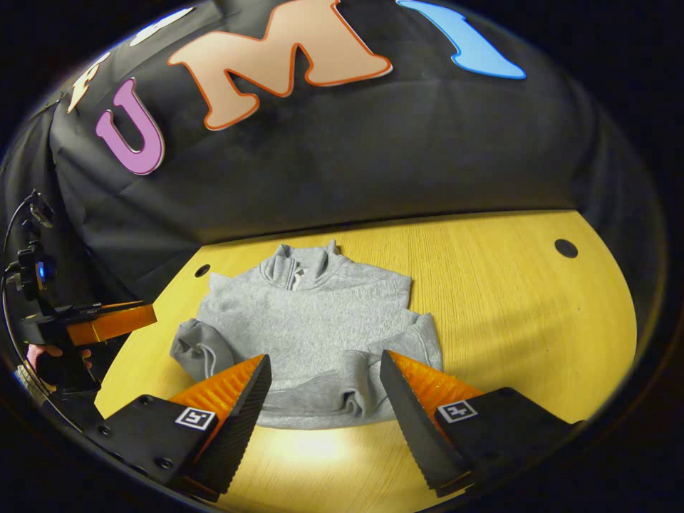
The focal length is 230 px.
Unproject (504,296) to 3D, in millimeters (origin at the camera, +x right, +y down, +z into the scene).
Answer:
(228, 59, 256)

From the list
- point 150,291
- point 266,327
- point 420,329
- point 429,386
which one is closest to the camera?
point 429,386

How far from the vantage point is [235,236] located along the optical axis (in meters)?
0.565

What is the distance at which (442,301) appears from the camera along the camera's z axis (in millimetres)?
285

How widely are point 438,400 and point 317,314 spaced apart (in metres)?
0.244

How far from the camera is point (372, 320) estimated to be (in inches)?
11.02

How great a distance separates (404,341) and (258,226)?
1.452ft

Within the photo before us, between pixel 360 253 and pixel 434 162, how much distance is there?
0.243m

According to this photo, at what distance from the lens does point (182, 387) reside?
0.787 ft

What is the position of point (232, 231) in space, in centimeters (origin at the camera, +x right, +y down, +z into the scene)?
(-28.3, -7.5, 54.6)

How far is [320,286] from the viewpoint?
360 mm

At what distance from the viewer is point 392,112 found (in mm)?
324

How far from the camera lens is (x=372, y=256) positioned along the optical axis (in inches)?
15.84

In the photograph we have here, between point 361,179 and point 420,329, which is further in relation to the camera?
point 361,179

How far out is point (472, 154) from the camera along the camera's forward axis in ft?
1.147

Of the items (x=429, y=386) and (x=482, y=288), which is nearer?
(x=429, y=386)

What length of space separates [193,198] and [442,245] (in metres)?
0.562
